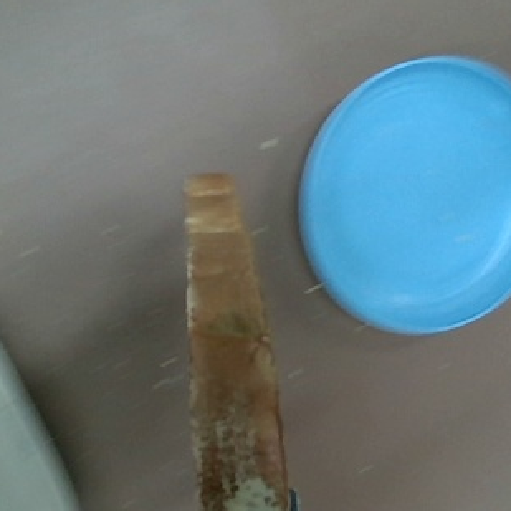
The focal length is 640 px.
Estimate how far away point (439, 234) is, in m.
0.491
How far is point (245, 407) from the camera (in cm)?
12.0
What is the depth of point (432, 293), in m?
0.498
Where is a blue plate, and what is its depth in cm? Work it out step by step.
Location: (429, 195)
Edges: (429, 58), (429, 331)
Size in the image = 331 - 58 = 273 px
Actual size: about 19.9 cm
Depth = focal length * actual size / size in the image = 640 * 19.9 / 273 = 46.7 cm
